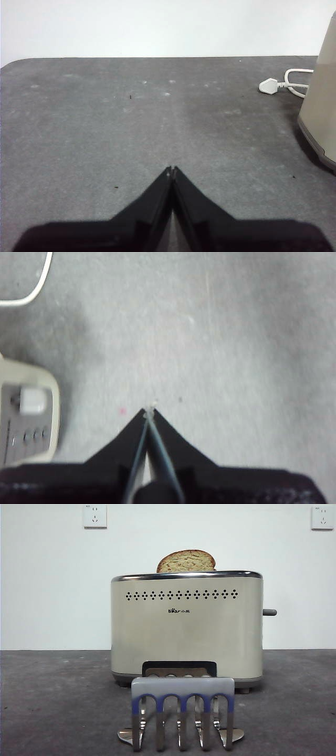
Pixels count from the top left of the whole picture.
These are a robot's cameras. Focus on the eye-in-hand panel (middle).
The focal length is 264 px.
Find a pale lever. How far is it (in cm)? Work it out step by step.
Pixel: (33, 400)
Endpoints: (33, 387), (33, 415)
Size in the image = 415 − 387 = 28 px
Real size ≈ 2.8 cm
Depth = focal length × real size / size in the image = 264 × 2.8 / 28 = 26.4 cm
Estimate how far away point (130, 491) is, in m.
0.079
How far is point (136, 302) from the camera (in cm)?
42.3
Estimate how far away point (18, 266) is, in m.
0.445
